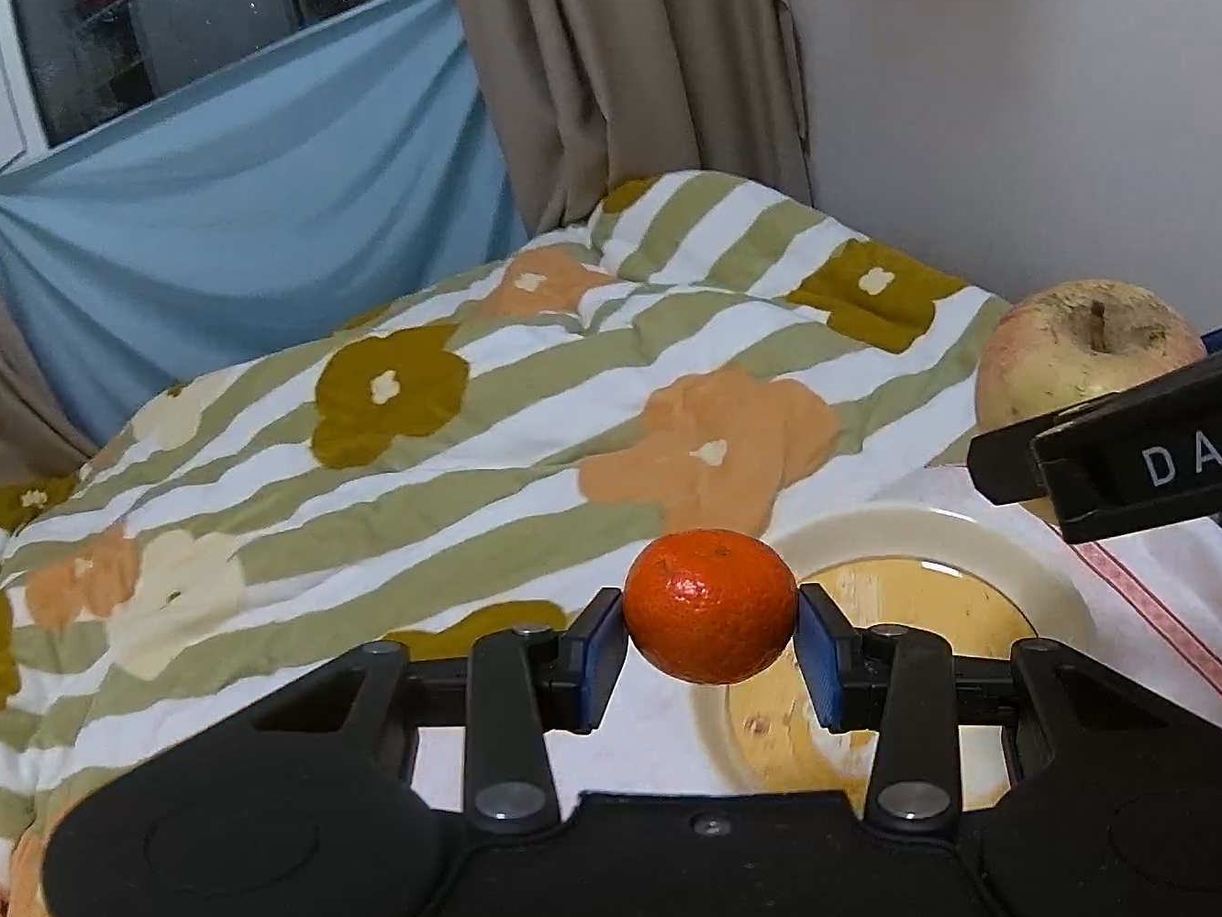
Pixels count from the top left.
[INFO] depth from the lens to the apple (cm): 15
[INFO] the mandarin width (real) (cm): 4
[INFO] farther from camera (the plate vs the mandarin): plate
